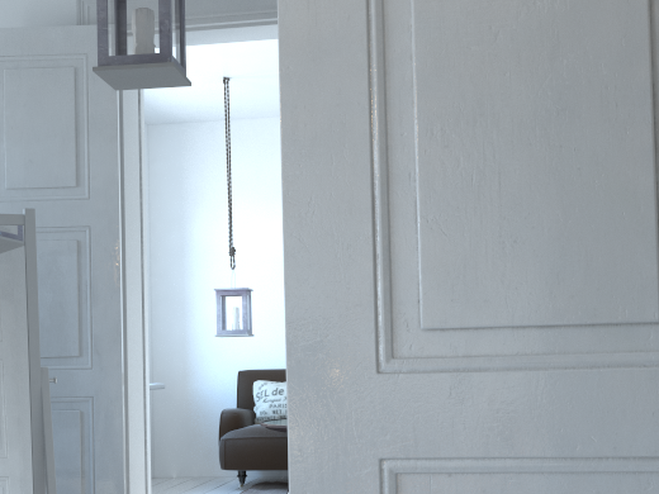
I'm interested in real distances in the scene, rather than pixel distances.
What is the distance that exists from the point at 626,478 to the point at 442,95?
21.6 inches

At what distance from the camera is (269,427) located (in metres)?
7.02

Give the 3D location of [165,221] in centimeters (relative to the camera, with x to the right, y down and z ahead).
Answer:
(-131, -21, 893)

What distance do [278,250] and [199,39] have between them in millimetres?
3924

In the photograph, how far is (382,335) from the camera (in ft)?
4.87

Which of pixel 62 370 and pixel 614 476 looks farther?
pixel 62 370

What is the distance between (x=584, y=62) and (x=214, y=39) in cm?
366

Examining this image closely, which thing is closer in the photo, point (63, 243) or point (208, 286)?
point (63, 243)

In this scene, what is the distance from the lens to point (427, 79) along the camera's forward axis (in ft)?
4.95

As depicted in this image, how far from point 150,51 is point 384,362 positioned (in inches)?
72.7

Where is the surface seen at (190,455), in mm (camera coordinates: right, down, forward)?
(-1091, 1638, 8719)

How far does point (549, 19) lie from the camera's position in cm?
149

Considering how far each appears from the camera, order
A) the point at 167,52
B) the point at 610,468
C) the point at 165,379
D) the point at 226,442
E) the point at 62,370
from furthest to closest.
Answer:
1. the point at 165,379
2. the point at 226,442
3. the point at 62,370
4. the point at 167,52
5. the point at 610,468

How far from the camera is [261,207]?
8822 millimetres

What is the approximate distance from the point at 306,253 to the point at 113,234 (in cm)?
333

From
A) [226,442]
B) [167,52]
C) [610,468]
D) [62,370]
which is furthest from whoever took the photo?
[226,442]

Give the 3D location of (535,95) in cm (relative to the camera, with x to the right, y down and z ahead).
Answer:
(27, -20, 148)

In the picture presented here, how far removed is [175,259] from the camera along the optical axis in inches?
350

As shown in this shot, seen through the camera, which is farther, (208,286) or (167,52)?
(208,286)

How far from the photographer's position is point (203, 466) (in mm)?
8690

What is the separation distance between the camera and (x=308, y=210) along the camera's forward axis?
1515 mm

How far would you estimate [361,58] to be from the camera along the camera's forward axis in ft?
5.00

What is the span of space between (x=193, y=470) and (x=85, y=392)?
4.22 meters
